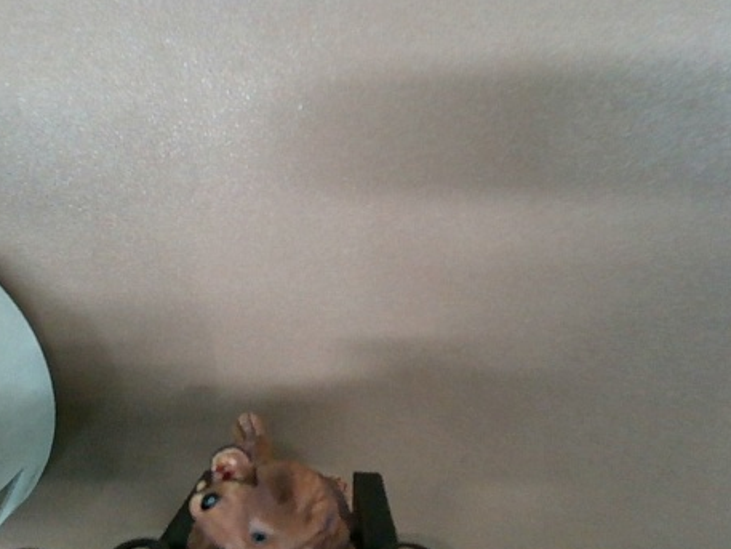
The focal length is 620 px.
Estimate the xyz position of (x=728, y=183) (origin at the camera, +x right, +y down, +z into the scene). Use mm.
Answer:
(97, -24, 171)

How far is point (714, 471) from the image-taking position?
0.190m

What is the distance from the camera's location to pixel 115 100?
0.169 m

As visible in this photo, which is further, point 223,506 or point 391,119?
point 391,119

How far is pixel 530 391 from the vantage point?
0.186 metres

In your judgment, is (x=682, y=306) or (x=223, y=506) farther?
(x=682, y=306)

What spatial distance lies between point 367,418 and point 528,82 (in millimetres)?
105

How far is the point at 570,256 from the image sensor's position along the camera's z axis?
176 mm

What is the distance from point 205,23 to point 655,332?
15.1 centimetres

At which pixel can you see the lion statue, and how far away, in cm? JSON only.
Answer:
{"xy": [274, 546], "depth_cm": 11.1}

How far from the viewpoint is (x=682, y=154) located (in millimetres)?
170

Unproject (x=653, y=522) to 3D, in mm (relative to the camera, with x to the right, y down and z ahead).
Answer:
(89, 77, 194)

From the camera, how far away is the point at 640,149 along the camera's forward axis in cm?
17.0

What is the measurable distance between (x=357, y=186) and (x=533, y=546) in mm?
126

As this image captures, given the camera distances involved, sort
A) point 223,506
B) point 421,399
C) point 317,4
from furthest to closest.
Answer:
point 421,399 → point 317,4 → point 223,506

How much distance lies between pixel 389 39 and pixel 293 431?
0.383ft

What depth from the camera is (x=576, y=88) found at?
167 millimetres

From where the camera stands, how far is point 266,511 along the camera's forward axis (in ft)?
0.379
